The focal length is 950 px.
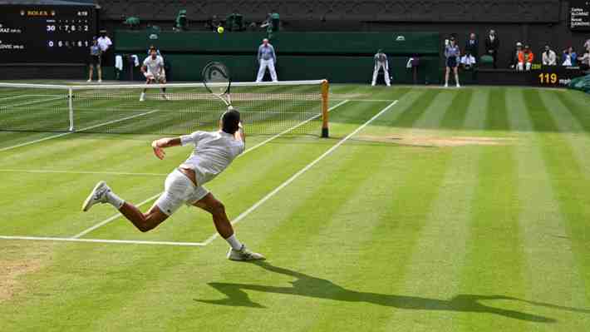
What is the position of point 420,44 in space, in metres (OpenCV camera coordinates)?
(6.19, -5.96, 46.50)

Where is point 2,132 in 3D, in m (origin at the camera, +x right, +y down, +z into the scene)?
(-7.66, -0.87, 24.75)

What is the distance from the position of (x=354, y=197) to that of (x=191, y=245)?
417 centimetres

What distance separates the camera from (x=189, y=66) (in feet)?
157

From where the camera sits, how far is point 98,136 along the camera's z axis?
78.8 ft

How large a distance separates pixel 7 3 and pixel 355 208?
3750 cm

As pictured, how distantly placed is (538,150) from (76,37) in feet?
101

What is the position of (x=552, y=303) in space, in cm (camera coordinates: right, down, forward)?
(254, 135, 934)

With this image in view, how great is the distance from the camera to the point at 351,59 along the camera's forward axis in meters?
46.9

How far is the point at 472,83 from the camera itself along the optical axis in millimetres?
47219

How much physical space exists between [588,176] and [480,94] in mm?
22128

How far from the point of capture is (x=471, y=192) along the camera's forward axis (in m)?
15.8

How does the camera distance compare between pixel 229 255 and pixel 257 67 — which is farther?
pixel 257 67

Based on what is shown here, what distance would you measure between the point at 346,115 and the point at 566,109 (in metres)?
7.94

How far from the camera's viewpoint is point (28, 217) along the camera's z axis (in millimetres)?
13586

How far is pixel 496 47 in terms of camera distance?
49.3m

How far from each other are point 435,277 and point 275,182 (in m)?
6.86

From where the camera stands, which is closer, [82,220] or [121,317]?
[121,317]

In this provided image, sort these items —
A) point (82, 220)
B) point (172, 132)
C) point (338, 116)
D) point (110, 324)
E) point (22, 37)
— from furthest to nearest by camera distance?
point (22, 37), point (338, 116), point (172, 132), point (82, 220), point (110, 324)

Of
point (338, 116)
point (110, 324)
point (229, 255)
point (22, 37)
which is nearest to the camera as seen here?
point (110, 324)

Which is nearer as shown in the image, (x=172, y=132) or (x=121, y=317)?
(x=121, y=317)

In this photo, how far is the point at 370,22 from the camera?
51.7 metres

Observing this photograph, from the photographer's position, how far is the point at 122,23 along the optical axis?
5294 centimetres
